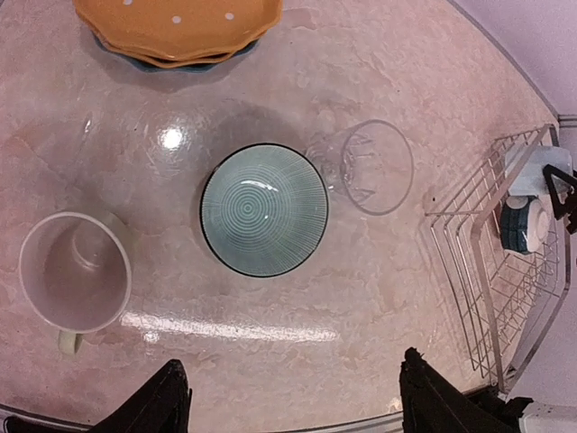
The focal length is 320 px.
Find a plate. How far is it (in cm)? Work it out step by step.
Location: (265, 200)
Opposite edges: (217, 257), (310, 164)
Span in pixels = √((310 - 217)² + (257 - 164)²) = 132 px
Real span ≈ 11.1 cm
Depth = focal length × real span / span in pixels = 320 × 11.1 / 132 = 26.9 cm
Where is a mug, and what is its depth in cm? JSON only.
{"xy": [75, 266], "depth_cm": 24.9}
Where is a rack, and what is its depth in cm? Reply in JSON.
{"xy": [498, 283], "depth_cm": 52.7}
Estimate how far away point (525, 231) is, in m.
0.424
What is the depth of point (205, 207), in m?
0.248
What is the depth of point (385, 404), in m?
0.441
